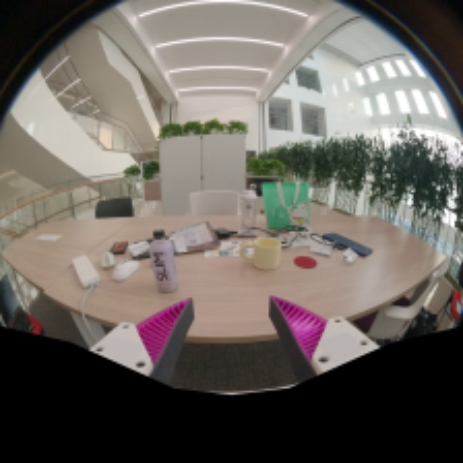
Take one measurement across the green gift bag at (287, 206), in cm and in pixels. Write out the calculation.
Real size ≈ 24.1 cm
Edge pixels: (265, 206), (309, 206)
Apparent size = 309 - 265 = 44 px
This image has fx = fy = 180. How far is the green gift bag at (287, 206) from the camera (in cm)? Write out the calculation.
Depth = focal length · real size / apparent size = 180 · 24.1 / 44 = 98.6 cm
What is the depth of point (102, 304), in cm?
36.1
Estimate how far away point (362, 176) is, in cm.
221.7
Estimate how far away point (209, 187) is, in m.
3.249
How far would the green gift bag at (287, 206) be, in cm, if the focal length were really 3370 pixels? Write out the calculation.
Depth = focal length · real size / apparent size = 3370 · 24.1 / 44 = 1845.8 cm
